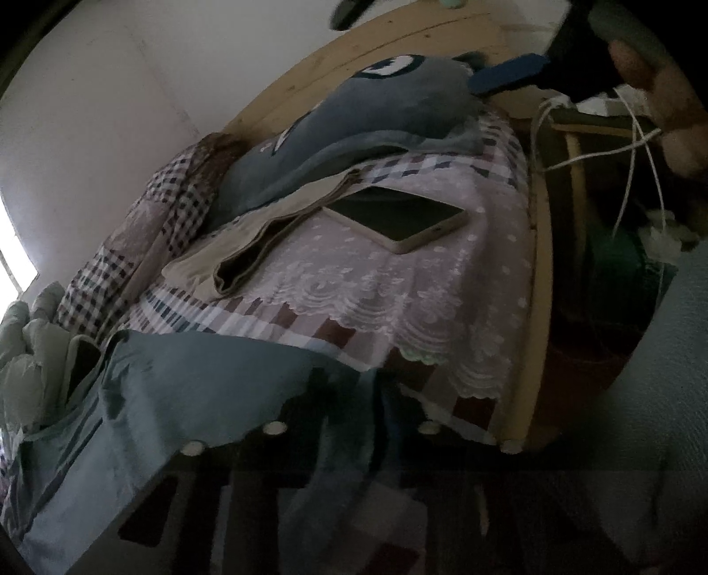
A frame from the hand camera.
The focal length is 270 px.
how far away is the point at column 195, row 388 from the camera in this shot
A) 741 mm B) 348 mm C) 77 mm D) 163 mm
D) 163 mm
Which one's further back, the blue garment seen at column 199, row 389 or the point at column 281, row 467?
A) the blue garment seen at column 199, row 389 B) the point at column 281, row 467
A) the blue garment seen at column 199, row 389
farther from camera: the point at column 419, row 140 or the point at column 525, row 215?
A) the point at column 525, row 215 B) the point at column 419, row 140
B) the point at column 419, row 140
